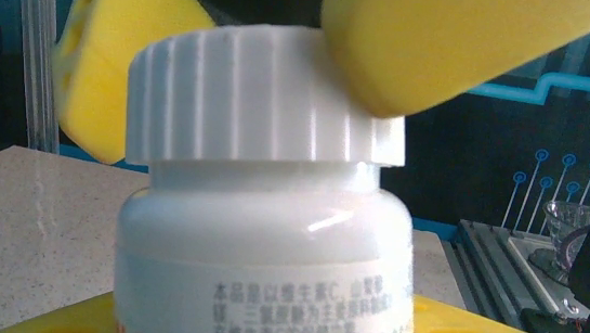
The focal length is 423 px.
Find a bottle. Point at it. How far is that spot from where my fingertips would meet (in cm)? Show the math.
Where the fingertips would meet: at (261, 307), depth ≈ 9.3 cm
Bottle: at (261, 305), depth ≈ 4.5 cm
Forward = object depth - fingertip depth = 4.5 - 9.3 = -4.8 cm
Right of the fingertips ≈ -0.1 cm
Down from the fingertips ≈ -1.8 cm
Distance = √(forward² + right² + down²) = √((-4.8)² + (-0.1)² + (-1.8)²) = 5.1 cm
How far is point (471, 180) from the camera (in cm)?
63.3
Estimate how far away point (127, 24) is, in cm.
10.3
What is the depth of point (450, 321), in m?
0.072
